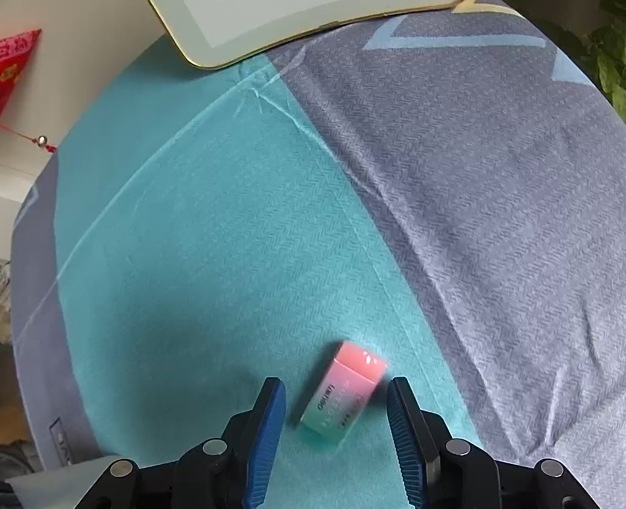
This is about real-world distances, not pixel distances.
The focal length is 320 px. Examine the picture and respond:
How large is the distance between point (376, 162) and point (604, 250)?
111mm

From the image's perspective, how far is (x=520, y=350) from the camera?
0.341 feet

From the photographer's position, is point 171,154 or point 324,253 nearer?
point 324,253

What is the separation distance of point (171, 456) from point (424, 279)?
17.1cm

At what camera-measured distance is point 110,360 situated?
18.3 cm

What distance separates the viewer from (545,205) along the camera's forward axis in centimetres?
11.1

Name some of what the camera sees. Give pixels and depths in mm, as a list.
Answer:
- eraser (343, 398): 115 mm

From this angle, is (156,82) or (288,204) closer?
(288,204)

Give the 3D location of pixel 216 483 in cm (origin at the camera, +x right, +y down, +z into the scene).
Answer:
(-2.5, 5.3, 6.1)

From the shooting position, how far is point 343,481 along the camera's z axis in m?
0.116

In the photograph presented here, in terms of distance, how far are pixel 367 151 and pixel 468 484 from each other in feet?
0.444

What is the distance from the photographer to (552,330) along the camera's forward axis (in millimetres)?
100

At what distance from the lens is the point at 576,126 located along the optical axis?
11.0 cm

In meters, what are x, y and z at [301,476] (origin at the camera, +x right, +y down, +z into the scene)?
(-0.007, 0.101, 0.123)

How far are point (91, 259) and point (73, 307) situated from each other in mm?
45

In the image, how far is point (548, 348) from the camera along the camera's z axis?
0.099 metres

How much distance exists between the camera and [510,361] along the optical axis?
0.105 meters

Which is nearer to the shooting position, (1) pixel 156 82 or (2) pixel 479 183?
(2) pixel 479 183
